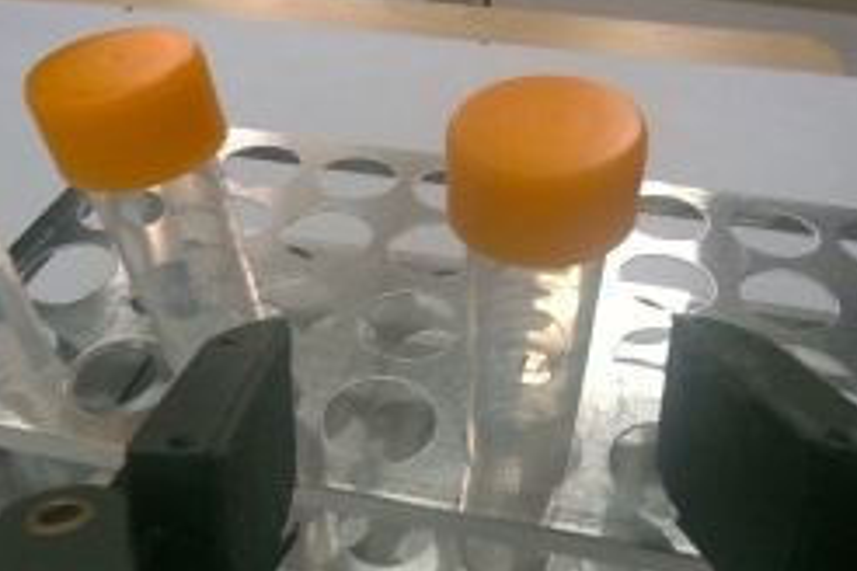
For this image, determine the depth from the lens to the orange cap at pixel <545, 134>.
Its depth is about 0.076 metres.

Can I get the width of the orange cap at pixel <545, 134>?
0.020 metres

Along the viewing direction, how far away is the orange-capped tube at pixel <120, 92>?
It's roughly 0.082 metres from the lens.

